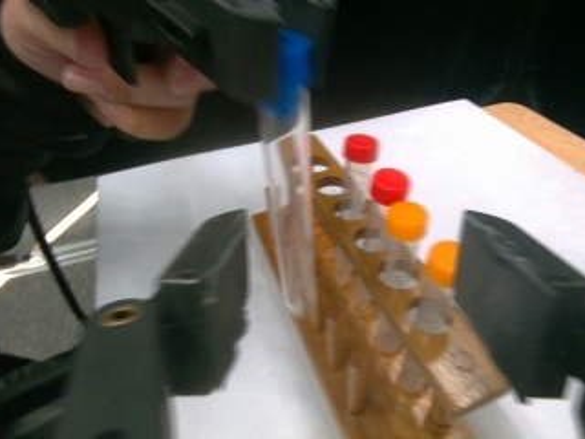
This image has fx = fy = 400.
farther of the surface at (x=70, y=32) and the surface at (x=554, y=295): the surface at (x=70, y=32)
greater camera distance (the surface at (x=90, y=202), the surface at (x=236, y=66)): the surface at (x=90, y=202)
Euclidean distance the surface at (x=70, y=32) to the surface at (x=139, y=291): 23.5 cm
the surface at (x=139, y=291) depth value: 33.5 cm
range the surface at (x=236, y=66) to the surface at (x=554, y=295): 8.4 cm
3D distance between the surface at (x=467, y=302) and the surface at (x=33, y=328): 128.9 cm
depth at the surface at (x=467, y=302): 9.3 cm
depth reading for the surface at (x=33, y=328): 111.1 cm
